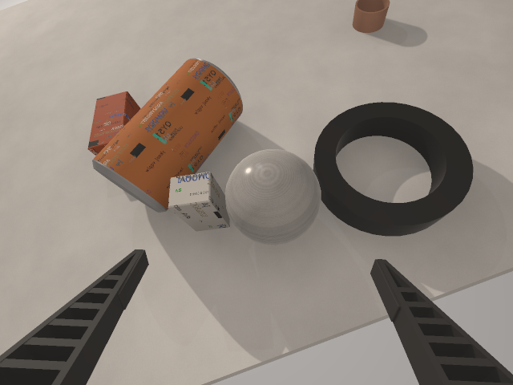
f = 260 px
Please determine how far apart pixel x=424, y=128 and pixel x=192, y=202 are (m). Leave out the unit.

0.18

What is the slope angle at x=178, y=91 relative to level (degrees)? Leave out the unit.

8

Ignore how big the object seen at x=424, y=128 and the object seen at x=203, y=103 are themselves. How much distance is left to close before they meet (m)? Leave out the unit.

0.07

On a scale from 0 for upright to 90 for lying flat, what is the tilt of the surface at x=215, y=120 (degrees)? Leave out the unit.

17

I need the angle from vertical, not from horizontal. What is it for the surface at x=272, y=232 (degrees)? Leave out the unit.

24

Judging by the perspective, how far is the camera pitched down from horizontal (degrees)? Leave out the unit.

62

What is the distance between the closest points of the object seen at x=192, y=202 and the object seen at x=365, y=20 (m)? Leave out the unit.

0.25

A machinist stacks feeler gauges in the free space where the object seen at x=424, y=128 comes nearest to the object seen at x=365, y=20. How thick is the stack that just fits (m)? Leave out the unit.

0.13

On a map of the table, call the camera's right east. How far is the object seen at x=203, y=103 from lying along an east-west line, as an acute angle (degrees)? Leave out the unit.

58

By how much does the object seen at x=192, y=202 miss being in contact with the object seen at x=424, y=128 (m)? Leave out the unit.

0.07

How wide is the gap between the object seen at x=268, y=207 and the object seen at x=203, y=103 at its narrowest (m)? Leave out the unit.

0.04

